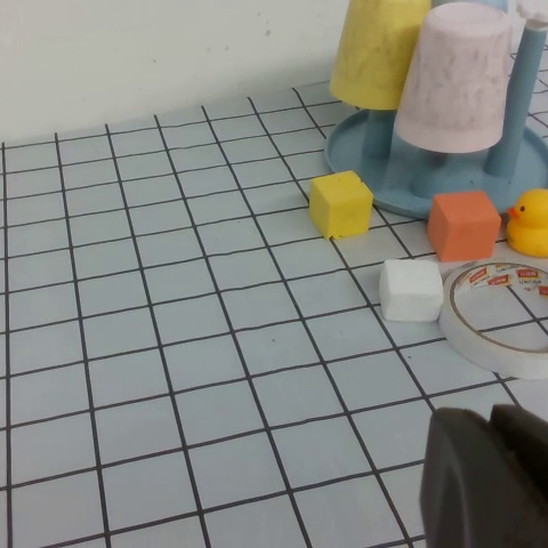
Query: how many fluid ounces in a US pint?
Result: There are 16 US fluid ounces in a US pint.
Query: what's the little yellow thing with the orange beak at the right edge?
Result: It's a yellow toy duck.
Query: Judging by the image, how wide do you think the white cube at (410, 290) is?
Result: 38 mm
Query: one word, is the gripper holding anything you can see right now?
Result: No
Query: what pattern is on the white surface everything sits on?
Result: It has a grid of thin black lines.
